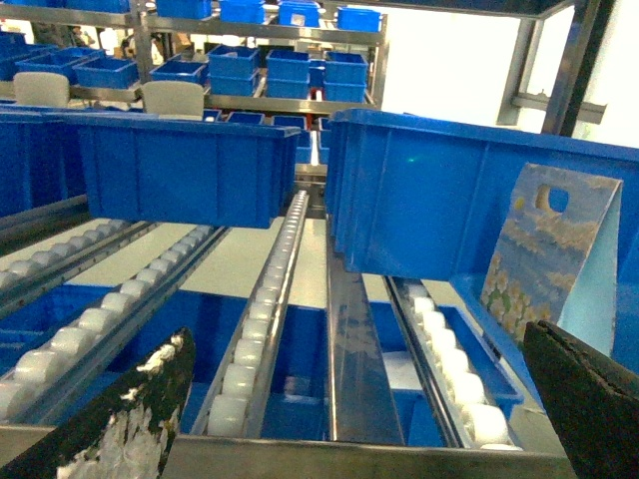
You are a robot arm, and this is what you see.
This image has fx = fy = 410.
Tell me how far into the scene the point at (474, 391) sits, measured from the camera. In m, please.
0.289 m.
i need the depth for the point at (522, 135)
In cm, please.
39.1 cm from the camera.
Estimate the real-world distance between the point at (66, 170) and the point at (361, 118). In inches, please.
Around 22.3 in.
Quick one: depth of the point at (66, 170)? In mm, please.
That's 681 mm.
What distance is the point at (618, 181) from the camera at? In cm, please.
I'd estimate 24.7 cm.
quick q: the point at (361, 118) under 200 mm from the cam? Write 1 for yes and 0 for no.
0
